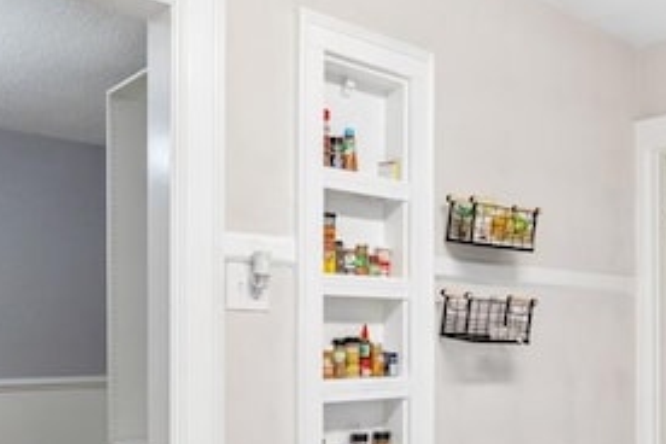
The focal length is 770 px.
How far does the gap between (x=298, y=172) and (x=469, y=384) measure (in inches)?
37.9

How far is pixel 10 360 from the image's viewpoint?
4932 millimetres

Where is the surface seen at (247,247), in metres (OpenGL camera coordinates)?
(-0.22, -0.08, -2.09)

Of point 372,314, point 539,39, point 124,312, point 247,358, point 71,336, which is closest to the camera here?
point 247,358

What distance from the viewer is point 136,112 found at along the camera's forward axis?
13.2 feet

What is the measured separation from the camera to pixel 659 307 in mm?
3240

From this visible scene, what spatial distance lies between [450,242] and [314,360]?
706mm

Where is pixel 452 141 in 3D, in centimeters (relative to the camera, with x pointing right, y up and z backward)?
(41, 27, -266)

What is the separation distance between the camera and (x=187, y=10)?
2.08 metres

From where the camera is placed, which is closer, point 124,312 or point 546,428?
point 546,428

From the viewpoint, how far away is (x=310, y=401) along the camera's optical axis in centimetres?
214

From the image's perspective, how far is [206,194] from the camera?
79.4 inches

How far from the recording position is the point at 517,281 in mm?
2804

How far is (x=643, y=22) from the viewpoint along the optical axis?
3.21 metres

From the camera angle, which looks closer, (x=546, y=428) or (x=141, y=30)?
(x=546, y=428)

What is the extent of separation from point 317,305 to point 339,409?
0.38 metres

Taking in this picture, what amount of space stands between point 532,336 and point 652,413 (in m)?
0.82

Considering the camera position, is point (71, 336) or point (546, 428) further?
point (71, 336)

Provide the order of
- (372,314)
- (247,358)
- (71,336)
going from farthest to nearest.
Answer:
(71,336), (372,314), (247,358)

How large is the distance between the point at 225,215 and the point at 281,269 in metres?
0.22

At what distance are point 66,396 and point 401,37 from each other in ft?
11.7

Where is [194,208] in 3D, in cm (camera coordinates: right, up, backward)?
(-34, 2, -199)

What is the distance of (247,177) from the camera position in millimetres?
2128
